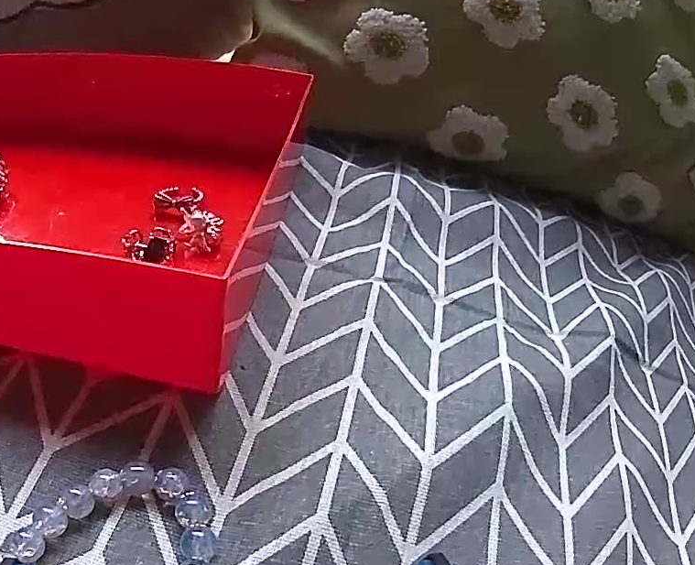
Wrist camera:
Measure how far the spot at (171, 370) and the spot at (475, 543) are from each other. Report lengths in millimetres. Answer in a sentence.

The spot at (171, 370) and the spot at (475, 543) are 109 millimetres apart.

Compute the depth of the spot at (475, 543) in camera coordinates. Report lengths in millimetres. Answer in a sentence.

The camera is separated from the spot at (475, 543) by 157 millimetres.

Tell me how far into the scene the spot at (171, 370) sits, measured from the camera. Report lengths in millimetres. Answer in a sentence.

From where the picture was taken, the spot at (171, 370) is about 167 millimetres away.

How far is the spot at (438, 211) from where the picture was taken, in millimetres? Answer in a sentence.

From the lens, the spot at (438, 211) is about 286 millimetres away.

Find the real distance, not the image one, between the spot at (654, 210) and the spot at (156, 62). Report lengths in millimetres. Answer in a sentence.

The real-world distance between the spot at (654, 210) and the spot at (156, 62) is approximately 313 millimetres.

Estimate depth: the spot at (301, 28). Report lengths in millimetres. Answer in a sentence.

The distance between the lens and the spot at (301, 28) is 314 millimetres.

